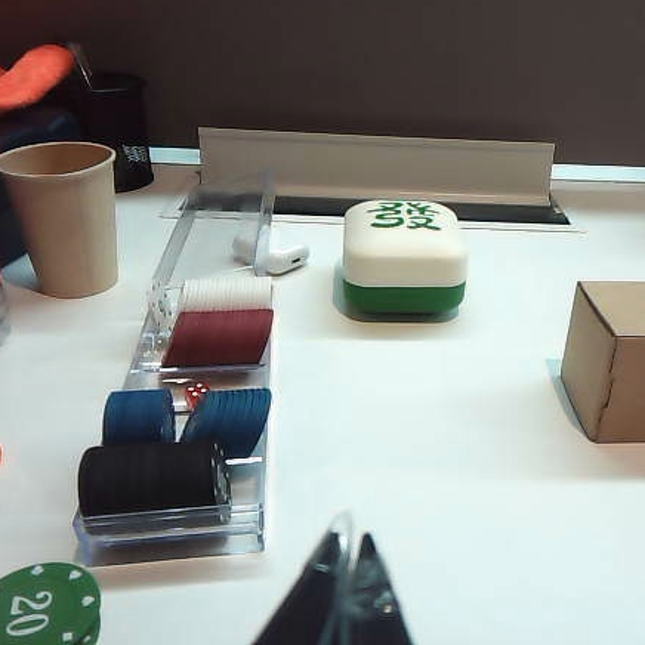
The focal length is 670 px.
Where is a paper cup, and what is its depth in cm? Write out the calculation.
Position in the image: (59, 182)
Opposite edges: (53, 142), (57, 296)
Span in pixels = sqrt((57 - 53)**2 + (296 - 142)**2) = 154 px
Actual span ~ 10.9 cm
Depth = focal length * actual span / span in pixels = 670 * 10.9 / 154 = 47.4 cm
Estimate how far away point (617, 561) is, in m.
0.297
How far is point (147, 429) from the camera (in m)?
0.305
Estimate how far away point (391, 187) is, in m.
0.714
